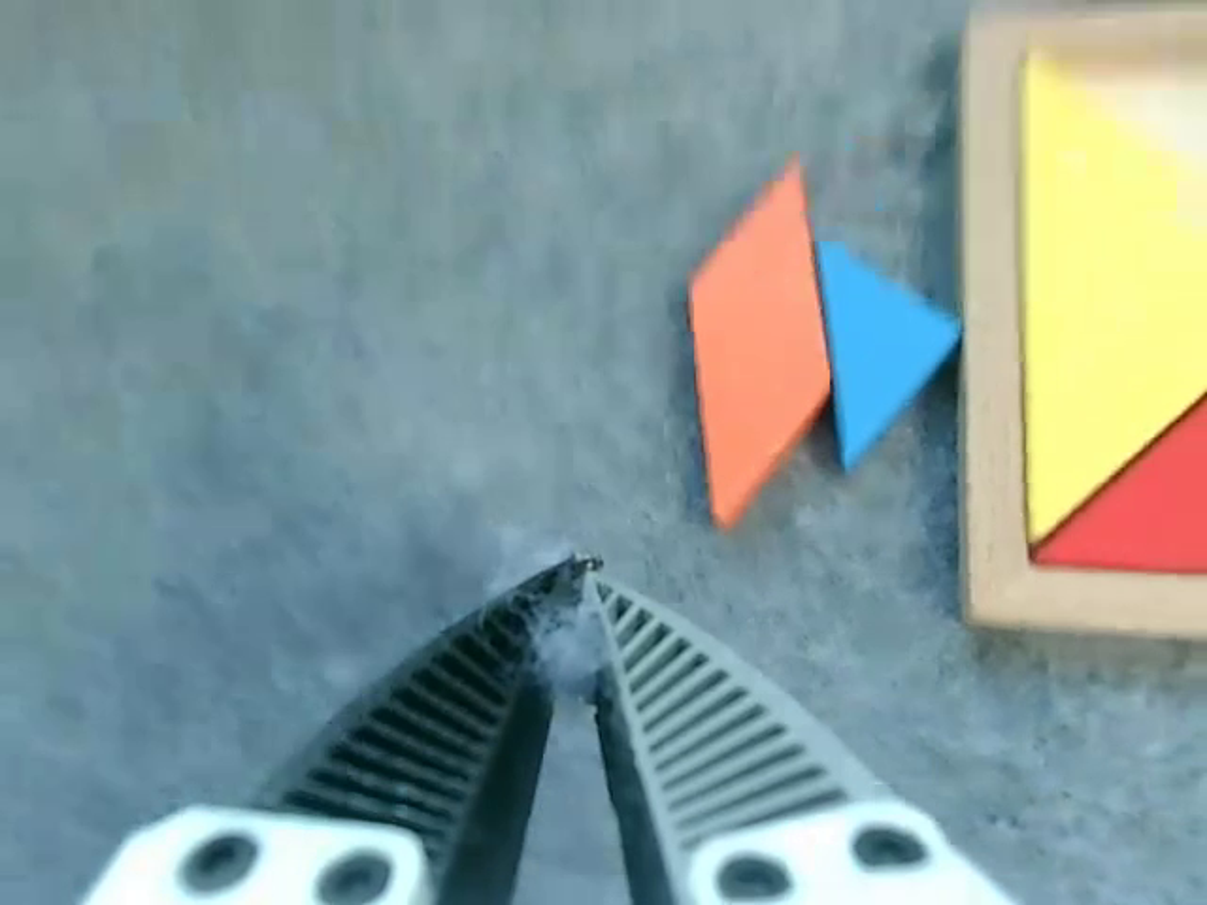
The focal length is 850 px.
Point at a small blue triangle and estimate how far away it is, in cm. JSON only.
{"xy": [891, 340], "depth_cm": 16.6}
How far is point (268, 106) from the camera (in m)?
0.232
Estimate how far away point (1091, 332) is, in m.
0.156
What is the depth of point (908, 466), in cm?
16.8
